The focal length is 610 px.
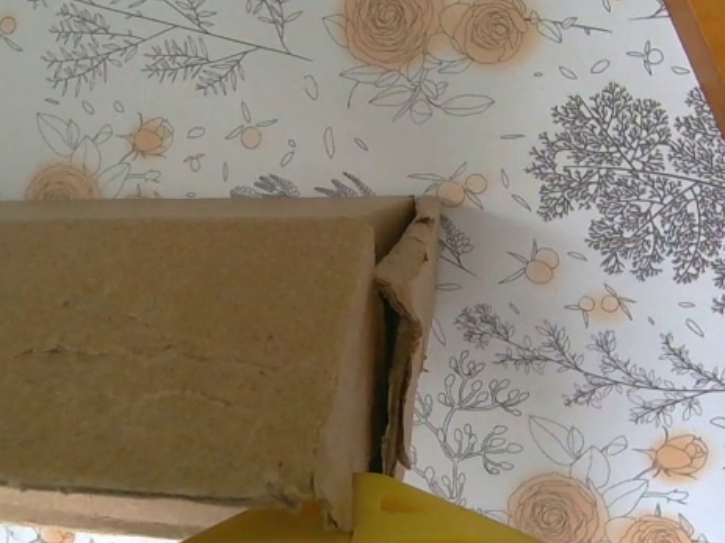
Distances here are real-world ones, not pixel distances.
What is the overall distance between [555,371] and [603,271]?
0.045 metres

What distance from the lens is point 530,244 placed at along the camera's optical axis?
0.822 feet

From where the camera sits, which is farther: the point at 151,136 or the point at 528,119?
the point at 151,136

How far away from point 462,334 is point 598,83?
0.113 metres

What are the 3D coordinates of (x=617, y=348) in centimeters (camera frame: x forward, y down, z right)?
(24.8, 3.1, 10.2)

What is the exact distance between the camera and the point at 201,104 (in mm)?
268

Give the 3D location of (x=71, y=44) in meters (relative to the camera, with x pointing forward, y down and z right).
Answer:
(0.276, -0.105, -0.134)

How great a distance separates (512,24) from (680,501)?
0.204 m

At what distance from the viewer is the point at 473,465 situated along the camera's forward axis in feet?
0.854

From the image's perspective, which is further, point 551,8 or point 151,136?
point 151,136

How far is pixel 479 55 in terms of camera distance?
24.9 cm

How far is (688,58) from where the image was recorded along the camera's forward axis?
0.236 m

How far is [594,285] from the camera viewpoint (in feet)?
0.813

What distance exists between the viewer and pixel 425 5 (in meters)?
0.250

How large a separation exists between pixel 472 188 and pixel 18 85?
0.216 m

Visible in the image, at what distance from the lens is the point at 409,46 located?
25.3 cm

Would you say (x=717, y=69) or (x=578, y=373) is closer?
(x=717, y=69)

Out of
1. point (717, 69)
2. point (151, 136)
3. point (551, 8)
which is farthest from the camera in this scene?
point (151, 136)

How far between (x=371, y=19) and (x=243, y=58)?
58 mm

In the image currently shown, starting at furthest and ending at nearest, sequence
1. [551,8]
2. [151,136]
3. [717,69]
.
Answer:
1. [151,136]
2. [551,8]
3. [717,69]

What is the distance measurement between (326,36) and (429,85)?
0.049m

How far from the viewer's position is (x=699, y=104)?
0.778 ft

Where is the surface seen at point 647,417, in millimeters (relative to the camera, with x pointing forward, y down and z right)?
(248, 59, 115)
